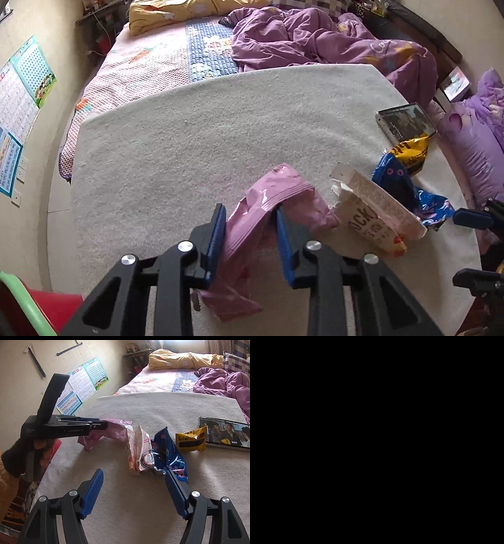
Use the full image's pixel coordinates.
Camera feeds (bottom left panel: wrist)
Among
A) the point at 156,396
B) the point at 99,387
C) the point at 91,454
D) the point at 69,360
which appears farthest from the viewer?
the point at 99,387

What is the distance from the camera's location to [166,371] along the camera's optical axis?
1223 millimetres

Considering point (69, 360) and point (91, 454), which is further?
point (69, 360)

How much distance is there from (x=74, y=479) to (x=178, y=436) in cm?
23.9

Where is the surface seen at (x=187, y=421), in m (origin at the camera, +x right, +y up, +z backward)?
(0.138, 0.047, -0.221)

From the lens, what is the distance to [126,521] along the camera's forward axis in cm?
14.6

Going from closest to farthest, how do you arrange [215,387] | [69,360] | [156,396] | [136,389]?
[156,396]
[215,387]
[136,389]
[69,360]

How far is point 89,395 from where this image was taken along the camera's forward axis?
1762mm

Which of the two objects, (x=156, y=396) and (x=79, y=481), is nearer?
(x=79, y=481)

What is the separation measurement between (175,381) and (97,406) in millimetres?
994

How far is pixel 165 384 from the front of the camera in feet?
3.32

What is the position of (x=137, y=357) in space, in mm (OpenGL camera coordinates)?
(259, 2047, -2184)

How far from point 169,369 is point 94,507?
5.493ft

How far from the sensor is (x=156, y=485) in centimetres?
16.8

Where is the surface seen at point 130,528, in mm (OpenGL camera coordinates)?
(5, -134, -137)

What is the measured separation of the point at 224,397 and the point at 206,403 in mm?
82

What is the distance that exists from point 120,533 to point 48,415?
0.719 feet

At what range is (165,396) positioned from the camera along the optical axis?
303mm

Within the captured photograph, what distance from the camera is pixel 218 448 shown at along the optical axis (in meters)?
0.16

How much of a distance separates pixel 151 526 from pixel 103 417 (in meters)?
0.31

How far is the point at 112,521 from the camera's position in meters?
0.15

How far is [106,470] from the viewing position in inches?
8.73
